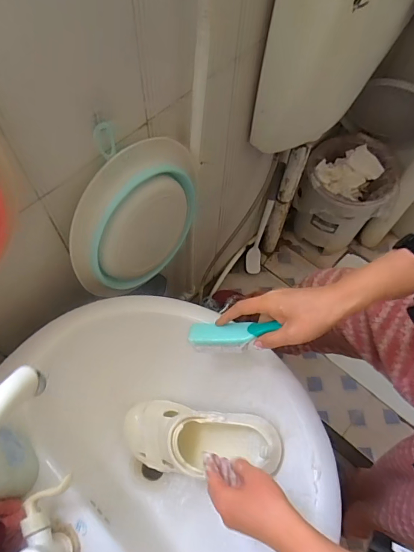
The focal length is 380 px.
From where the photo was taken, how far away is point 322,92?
81.0 centimetres

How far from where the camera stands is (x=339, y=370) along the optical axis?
111.4 centimetres

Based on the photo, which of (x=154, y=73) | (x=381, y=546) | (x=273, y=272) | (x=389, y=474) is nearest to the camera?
(x=381, y=546)

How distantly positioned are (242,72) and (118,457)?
684 millimetres

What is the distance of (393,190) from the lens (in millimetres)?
1104

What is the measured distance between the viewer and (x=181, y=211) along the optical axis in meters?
0.70

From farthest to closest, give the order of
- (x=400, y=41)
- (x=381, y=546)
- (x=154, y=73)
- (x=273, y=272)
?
(x=273, y=272), (x=400, y=41), (x=154, y=73), (x=381, y=546)

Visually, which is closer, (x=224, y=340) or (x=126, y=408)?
(x=224, y=340)

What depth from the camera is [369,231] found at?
52.39 inches

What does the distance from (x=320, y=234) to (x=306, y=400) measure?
0.80m

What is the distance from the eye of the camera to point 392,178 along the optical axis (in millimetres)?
1102

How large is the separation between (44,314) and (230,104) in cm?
51.1

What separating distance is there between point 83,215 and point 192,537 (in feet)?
1.67

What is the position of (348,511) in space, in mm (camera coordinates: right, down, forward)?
(349, 584, 900)

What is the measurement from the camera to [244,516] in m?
0.39

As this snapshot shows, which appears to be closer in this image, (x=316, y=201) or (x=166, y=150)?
(x=166, y=150)

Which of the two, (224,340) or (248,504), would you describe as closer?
(248,504)

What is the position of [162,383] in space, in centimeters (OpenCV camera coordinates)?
(-7.7, 18.6, 63.0)

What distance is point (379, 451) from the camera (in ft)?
3.34

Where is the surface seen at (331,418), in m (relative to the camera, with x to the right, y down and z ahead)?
(0.357, 0.417, 1.080)

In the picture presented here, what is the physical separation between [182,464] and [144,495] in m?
0.13

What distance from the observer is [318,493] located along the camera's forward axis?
486 millimetres

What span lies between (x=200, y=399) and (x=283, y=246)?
0.82m
